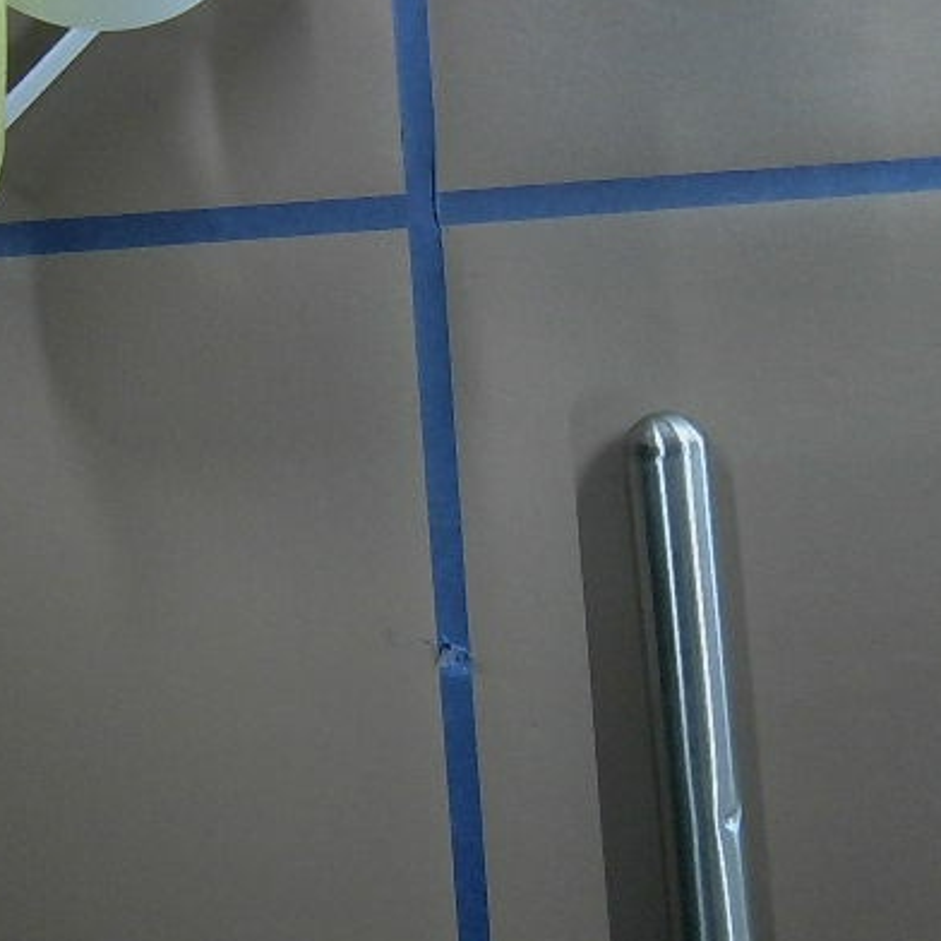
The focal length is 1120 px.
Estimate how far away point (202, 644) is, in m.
0.332
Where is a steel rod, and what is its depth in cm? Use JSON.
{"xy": [694, 728], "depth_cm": 32.4}
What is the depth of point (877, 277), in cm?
33.2
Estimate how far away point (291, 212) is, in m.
0.324
